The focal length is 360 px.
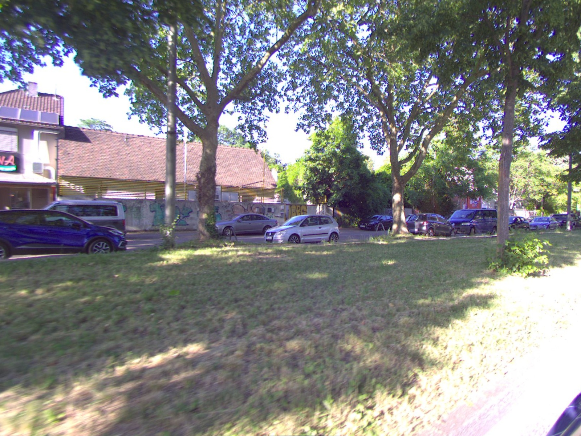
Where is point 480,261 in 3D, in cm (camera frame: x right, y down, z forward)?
(509, 111, 950)

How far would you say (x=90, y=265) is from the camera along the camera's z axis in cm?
747

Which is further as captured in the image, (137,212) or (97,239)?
(137,212)

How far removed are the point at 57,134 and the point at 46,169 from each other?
7.87 feet

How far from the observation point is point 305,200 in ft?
107

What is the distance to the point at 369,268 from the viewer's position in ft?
26.1

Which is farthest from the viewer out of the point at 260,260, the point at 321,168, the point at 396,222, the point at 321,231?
the point at 321,168

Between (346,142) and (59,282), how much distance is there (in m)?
27.9

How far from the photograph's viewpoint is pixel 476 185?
122 feet

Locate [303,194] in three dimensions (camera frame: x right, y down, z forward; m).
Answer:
(1.27, -2.18, 35.42)

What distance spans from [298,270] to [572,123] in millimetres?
15684

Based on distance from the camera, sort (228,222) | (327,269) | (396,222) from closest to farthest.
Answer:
(327,269) < (396,222) < (228,222)

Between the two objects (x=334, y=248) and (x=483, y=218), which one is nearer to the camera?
(x=334, y=248)

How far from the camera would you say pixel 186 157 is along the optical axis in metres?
29.0

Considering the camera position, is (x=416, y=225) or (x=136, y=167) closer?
(x=416, y=225)

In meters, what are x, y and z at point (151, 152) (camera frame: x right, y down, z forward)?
(-10.56, -4.80, 27.75)

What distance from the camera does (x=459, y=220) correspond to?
24.1 meters

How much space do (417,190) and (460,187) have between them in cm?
579

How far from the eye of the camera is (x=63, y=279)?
6252 mm

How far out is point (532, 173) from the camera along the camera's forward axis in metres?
53.3

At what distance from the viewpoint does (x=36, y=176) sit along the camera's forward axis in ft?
80.0

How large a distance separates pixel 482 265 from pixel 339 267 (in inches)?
142

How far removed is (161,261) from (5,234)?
5631 mm
